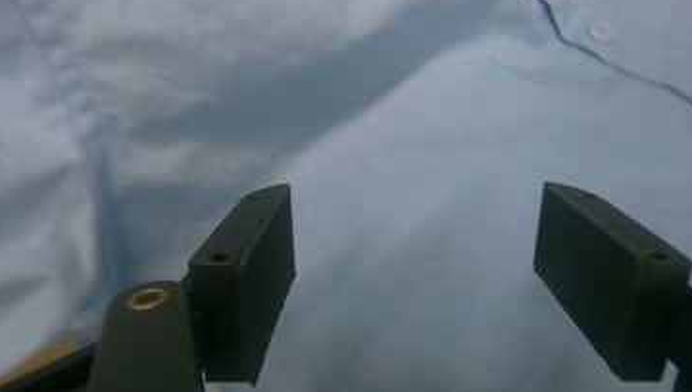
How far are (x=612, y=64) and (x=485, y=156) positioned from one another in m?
0.074

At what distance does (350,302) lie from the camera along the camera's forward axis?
4.94 inches

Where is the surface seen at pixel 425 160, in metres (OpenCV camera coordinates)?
(0.028, -0.013, 0.146)

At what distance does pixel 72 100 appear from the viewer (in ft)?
0.543

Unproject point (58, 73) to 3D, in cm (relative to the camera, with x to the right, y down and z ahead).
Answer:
(-11.5, -4.9, 17.2)

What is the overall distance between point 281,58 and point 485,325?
0.126 m

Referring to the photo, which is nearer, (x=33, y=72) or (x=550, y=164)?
(x=550, y=164)

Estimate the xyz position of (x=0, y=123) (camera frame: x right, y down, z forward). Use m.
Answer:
(-0.128, -0.027, 0.162)

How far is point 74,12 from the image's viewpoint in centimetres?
18.8

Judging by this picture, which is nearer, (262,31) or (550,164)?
(550,164)

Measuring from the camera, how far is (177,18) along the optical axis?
0.185 metres

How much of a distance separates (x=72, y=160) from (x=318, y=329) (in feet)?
0.351

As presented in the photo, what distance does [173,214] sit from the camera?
0.142 metres

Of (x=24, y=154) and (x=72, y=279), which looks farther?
(x=24, y=154)

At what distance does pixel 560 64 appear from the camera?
16.4 cm

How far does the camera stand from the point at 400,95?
16.0 cm

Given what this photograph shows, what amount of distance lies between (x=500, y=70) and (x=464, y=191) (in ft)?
0.194

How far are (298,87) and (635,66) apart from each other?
5.41 inches

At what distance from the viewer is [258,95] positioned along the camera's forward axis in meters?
0.163

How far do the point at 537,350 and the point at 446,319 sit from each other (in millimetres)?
27

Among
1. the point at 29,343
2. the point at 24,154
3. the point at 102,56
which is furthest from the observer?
the point at 102,56

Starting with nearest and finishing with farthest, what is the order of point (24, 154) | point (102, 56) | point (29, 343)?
point (29, 343)
point (24, 154)
point (102, 56)

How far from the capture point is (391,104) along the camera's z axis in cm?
15.8
